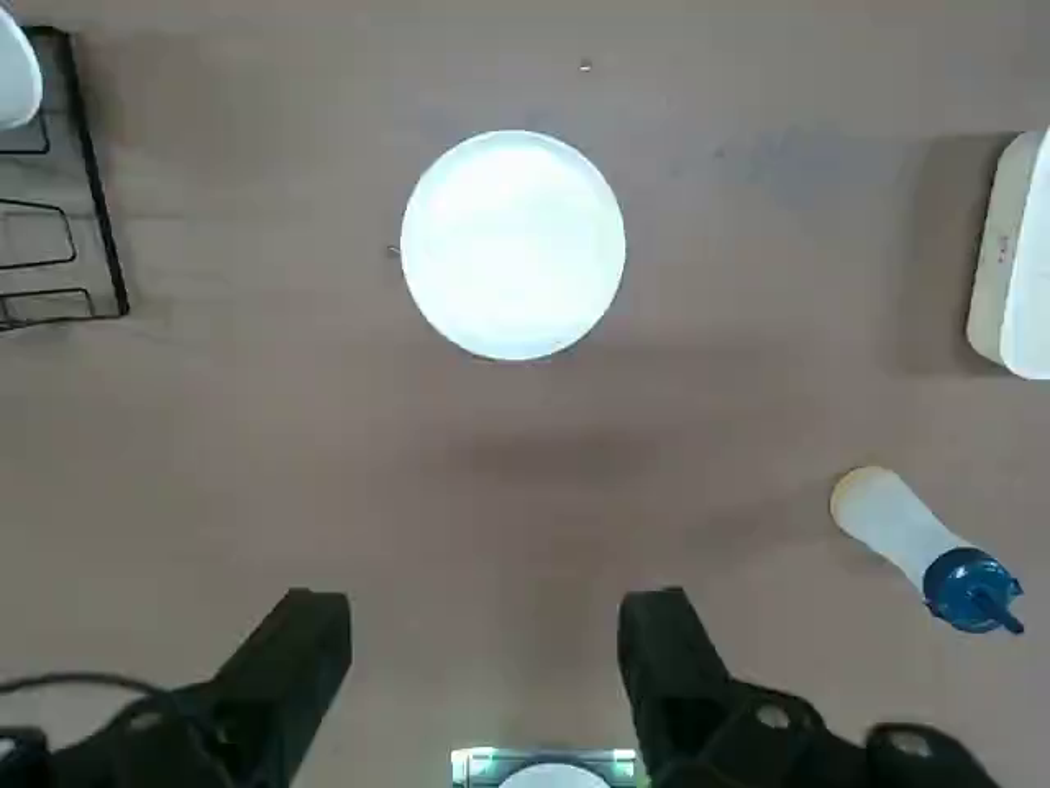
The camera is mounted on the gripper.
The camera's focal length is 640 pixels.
width (the white IKEA plate) (inches): 7.3
measured depth of the bottle (inches): 19.4
camera-to-blue cap distance (inches): 17.2
